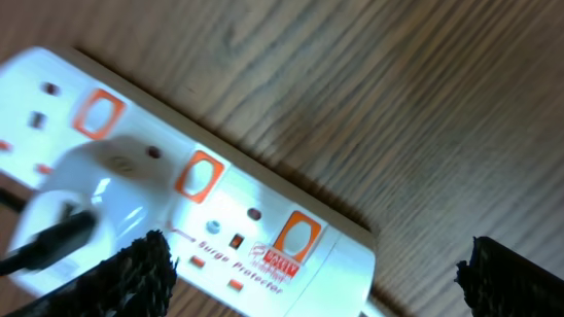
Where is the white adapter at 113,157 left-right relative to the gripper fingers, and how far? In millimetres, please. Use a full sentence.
In the left-right direction, the white adapter at 113,157 is displaced from the claw by 87 mm to the left.
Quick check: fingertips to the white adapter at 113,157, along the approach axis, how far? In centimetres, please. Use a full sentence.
The forward offset of the white adapter at 113,157 from the gripper's fingertips along the approach axis is 4.6 cm.
